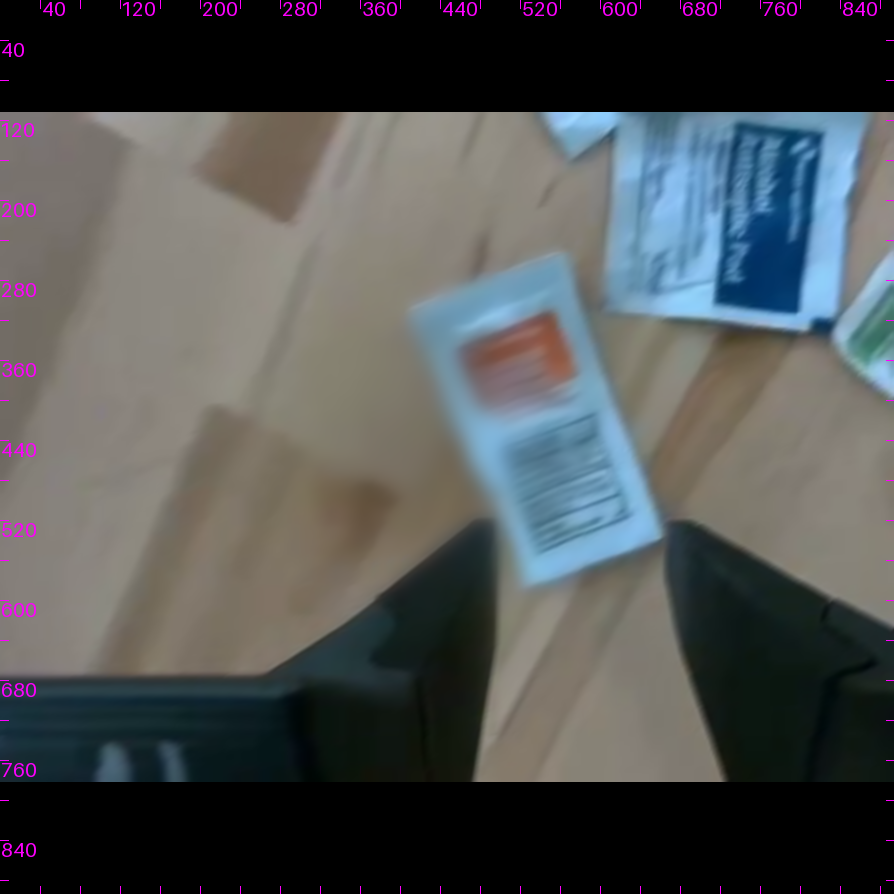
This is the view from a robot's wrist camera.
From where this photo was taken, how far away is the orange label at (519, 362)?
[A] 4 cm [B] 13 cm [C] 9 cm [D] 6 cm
B
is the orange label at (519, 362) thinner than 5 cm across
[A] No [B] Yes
B
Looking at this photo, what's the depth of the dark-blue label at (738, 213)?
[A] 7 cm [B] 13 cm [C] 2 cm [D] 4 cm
B
